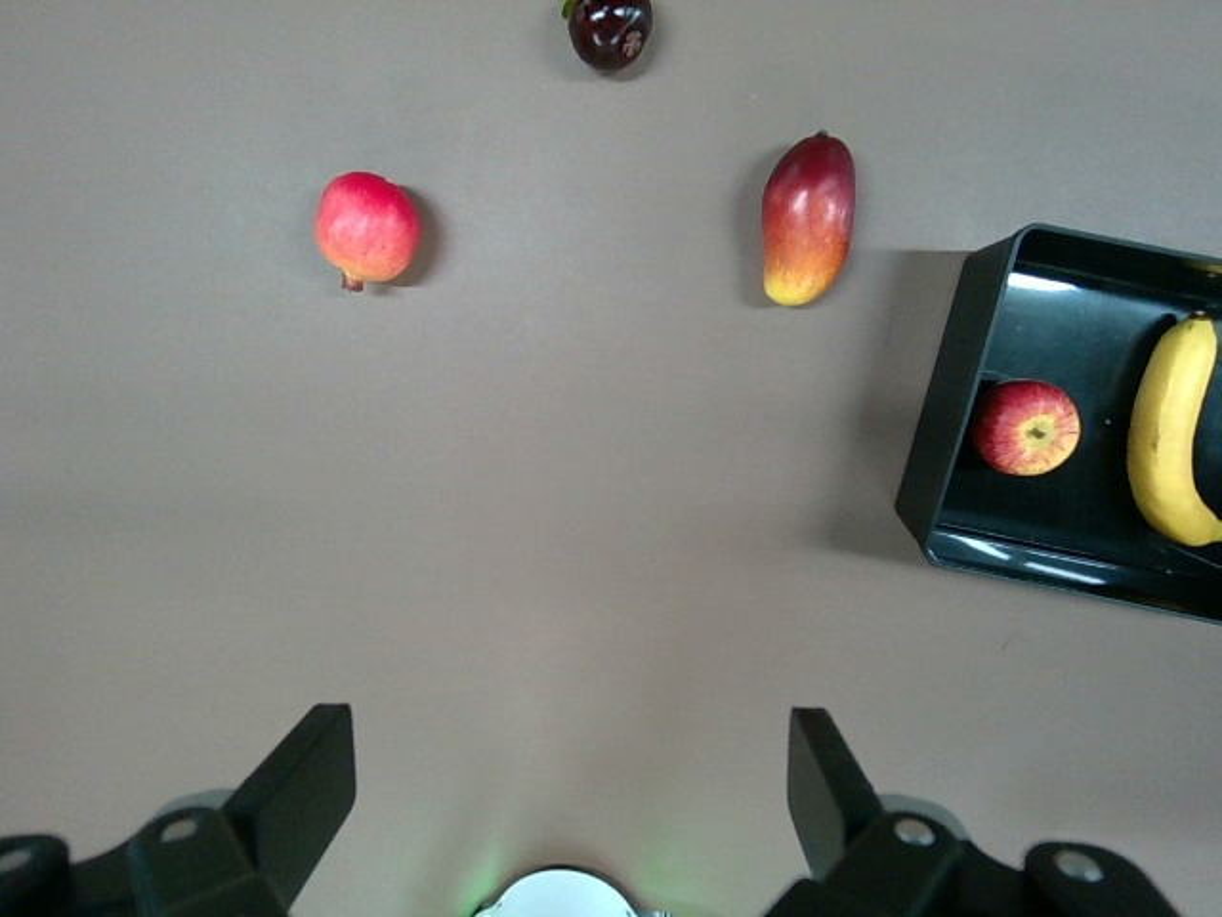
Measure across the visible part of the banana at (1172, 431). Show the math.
Actual span ≈ 16.8 cm
Edge pixels: (1170, 328), (1175, 540)
Span in the image = √((1175 − 1170)² + (540 − 328)²) = 212 px
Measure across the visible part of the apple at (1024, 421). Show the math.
Actual span ≈ 7.0 cm
Edge pixels: (1024, 381), (1024, 474)
Span in the image = 474 − 381 = 93 px
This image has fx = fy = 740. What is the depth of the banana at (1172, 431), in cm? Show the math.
Depth = focal length × actual span / span in the image = 740 × 16.8 / 212 = 58.6 cm
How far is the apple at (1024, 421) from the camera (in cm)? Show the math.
Depth = focal length × actual span / span in the image = 740 × 7.0 / 93 = 55.7 cm
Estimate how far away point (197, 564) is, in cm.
67.5
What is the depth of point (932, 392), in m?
0.595
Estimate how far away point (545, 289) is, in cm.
60.5
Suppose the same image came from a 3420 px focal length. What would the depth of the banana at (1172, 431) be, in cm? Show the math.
Depth = focal length × actual span / span in the image = 3420 × 16.8 / 212 = 271.0 cm
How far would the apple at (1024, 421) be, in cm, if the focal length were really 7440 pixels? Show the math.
Depth = focal length × actual span / span in the image = 7440 × 7.0 / 93 = 560.0 cm
